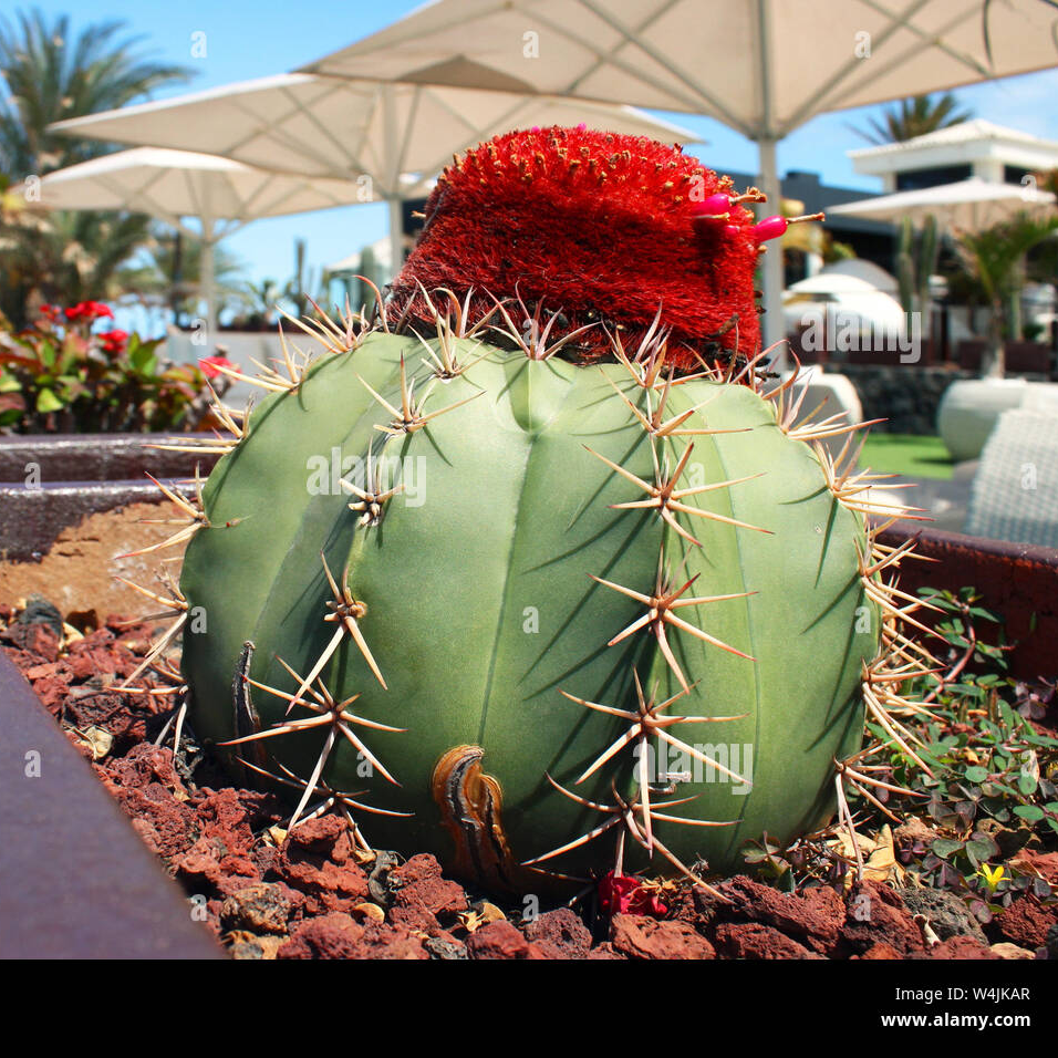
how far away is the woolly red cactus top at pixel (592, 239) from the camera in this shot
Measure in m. Approx. 0.522 m.
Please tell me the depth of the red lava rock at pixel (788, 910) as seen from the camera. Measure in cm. Approx. 47.0 cm.
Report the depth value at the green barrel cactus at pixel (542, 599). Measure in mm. Approx. 472 mm.
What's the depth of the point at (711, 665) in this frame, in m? Approx. 0.476 m.
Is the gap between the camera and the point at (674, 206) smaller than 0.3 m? No.
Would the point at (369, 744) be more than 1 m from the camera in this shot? No.
